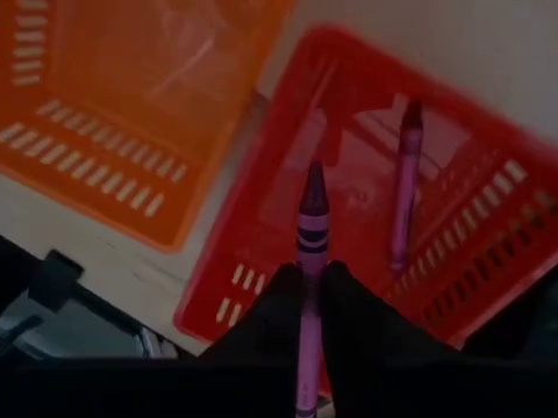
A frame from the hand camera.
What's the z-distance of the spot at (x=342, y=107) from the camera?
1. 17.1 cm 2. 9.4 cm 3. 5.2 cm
1
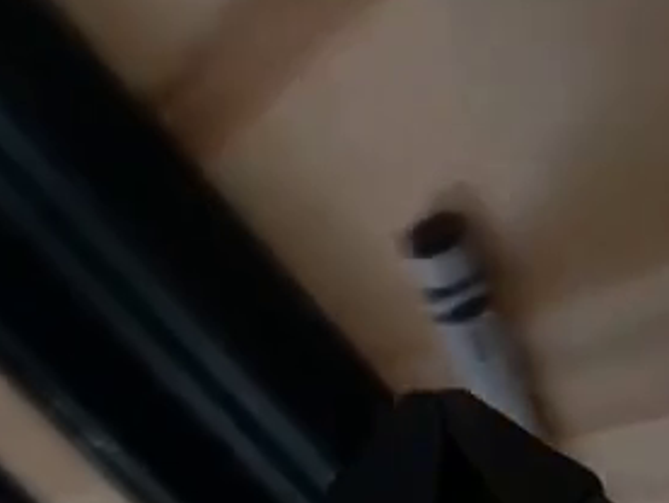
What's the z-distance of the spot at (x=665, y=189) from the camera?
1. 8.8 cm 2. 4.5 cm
1
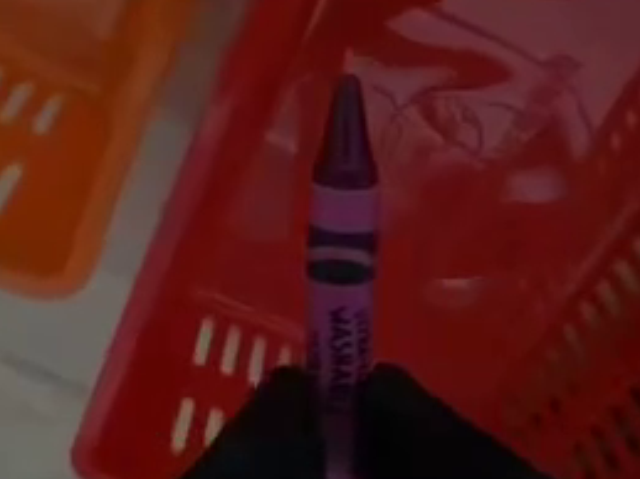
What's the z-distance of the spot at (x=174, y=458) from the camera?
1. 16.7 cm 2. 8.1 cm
1
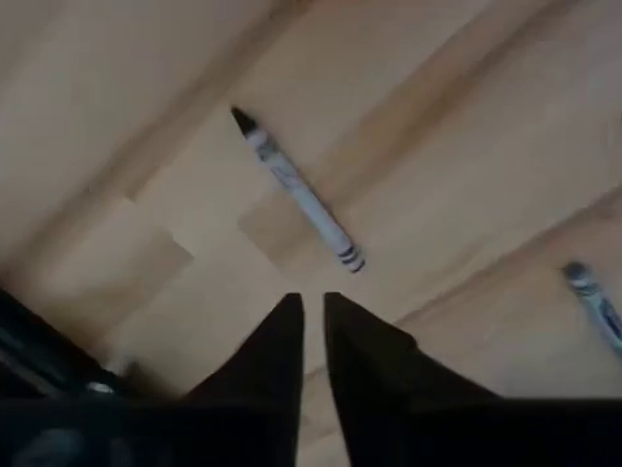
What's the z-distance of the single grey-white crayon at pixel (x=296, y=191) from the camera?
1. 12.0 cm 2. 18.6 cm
2
